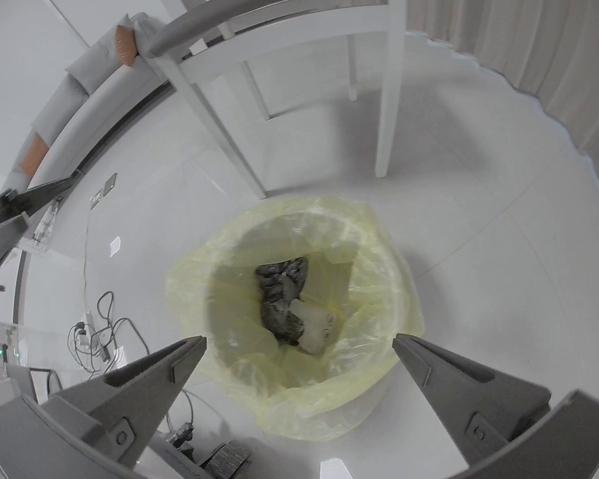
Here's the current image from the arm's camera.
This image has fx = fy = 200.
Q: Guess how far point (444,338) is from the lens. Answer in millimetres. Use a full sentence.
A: In this image, the depth of point (444,338) is roughly 323 mm.
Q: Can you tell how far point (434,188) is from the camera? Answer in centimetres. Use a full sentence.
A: Relative to the camera, point (434,188) sits at a depth of 43.7 cm.
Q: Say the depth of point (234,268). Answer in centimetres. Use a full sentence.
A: In this image, the depth of point (234,268) is roughly 25.6 cm.
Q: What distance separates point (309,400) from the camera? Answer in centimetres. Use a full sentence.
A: The distance from the camera to point (309,400) is 15.8 cm.
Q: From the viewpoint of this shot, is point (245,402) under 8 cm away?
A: No.
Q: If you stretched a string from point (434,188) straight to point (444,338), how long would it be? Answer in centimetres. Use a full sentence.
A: Point (434,188) and point (444,338) are 34.5 cm apart.
